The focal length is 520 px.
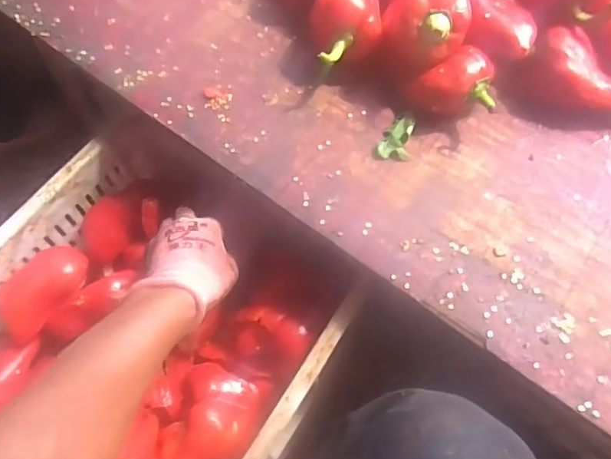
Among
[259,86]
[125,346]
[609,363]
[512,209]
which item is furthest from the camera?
[259,86]

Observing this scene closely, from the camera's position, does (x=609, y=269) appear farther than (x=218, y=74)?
No

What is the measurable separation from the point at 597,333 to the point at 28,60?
929mm

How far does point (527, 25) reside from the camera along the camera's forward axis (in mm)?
479

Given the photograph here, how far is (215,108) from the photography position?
1.750 ft

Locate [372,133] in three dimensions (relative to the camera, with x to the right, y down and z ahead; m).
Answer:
(0.066, -0.094, 0.511)

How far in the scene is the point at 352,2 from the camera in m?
0.493

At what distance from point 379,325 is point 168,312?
0.271 metres

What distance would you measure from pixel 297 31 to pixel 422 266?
0.301 metres

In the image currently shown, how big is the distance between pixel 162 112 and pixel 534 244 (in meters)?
0.376

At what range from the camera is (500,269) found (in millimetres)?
444

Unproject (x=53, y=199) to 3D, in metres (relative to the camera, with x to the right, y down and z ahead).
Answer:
(-0.278, -0.034, 0.575)

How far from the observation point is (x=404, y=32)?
0.483 meters

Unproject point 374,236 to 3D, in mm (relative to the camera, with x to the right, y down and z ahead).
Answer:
(60, 5, 460)

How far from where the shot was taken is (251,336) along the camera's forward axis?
52.8 centimetres

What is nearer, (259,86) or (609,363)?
(609,363)

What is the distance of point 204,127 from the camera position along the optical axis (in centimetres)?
52.1

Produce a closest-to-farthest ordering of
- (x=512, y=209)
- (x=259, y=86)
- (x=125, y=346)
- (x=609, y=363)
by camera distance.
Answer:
(x=125, y=346)
(x=609, y=363)
(x=512, y=209)
(x=259, y=86)

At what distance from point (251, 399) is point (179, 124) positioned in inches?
11.31

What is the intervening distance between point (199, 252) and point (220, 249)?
0.023m

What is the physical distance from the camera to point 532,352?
41.1 centimetres

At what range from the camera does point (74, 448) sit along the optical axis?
1.005 ft

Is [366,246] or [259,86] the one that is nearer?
[366,246]
